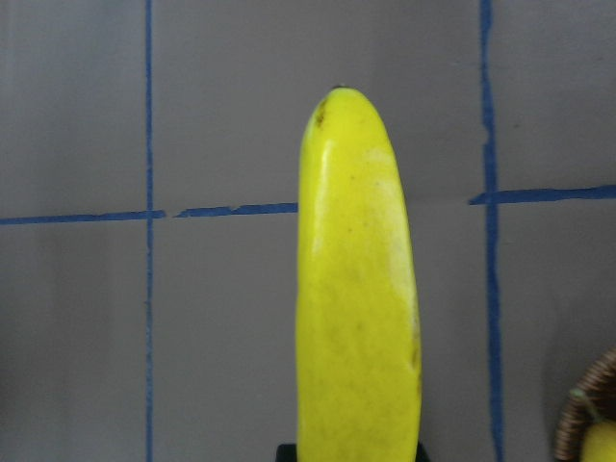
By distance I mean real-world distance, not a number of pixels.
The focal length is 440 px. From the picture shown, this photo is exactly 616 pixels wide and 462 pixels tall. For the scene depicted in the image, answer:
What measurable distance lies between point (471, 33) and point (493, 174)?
0.124m

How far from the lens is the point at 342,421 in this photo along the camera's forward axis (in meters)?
0.123

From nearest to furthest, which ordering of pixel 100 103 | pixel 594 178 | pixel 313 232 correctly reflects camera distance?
pixel 313 232
pixel 594 178
pixel 100 103

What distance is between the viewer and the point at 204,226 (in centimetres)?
51.4

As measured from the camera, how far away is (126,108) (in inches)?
22.93

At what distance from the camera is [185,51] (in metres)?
0.537

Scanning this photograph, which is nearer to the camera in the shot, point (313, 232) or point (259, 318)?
point (313, 232)

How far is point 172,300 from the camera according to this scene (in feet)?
1.755

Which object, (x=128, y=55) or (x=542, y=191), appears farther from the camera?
(x=128, y=55)

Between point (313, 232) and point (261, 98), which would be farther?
point (261, 98)

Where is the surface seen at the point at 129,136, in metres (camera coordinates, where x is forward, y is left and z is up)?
(0.578, 0.234, 0.121)

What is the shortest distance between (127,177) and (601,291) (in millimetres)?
529

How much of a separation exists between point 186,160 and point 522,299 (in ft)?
1.273

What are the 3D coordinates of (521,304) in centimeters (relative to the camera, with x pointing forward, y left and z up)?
(35.8, -17.1, -6.0)

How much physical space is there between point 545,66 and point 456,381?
0.880ft

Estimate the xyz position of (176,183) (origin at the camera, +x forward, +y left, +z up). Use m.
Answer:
(0.537, 0.160, 0.056)

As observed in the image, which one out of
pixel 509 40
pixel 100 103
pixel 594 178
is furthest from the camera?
pixel 100 103

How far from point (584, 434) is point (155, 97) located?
0.550 m

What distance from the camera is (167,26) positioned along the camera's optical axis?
551mm

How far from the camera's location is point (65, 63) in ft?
2.119

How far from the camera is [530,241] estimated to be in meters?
0.356

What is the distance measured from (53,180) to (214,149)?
0.993ft

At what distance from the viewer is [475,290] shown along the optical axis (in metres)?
0.374
